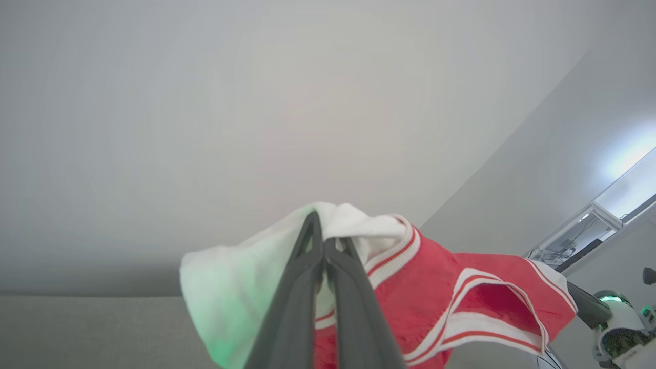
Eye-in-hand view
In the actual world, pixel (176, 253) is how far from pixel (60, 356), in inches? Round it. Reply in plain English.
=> It comes to 7 inches.
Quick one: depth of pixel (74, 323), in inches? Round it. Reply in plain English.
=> Around 9 inches.
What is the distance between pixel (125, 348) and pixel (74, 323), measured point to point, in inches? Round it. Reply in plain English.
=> Approximately 2 inches.
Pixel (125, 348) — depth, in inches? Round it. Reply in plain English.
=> About 9 inches from the camera.
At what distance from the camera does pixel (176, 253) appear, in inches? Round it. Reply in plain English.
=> Roughly 14 inches.
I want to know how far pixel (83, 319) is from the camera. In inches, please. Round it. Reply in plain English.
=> About 9 inches.
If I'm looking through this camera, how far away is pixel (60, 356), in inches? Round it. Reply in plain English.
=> Approximately 8 inches.
